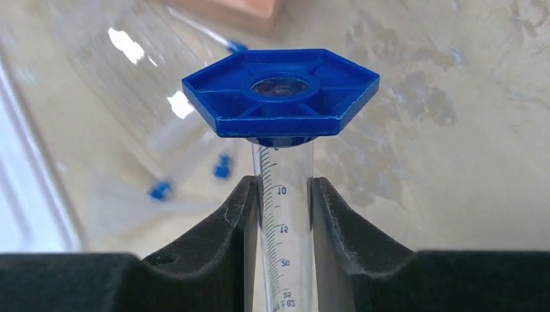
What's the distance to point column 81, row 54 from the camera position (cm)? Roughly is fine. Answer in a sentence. From the lens, point column 81, row 54 is about 35 cm away.
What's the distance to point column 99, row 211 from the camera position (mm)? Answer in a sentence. Relative to the camera, point column 99, row 211 sits at a depth of 341 mm.
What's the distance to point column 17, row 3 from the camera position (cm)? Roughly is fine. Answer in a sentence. The z-distance from the camera to point column 17, row 3 is 35 cm.
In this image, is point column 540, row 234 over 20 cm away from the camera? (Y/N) Y
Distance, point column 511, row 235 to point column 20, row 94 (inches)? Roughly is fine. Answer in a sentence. Measured in 3D, the distance from point column 511, row 235 to point column 20, row 94 is 18 in.
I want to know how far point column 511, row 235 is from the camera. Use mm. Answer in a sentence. Point column 511, row 235 sits 339 mm from the camera.
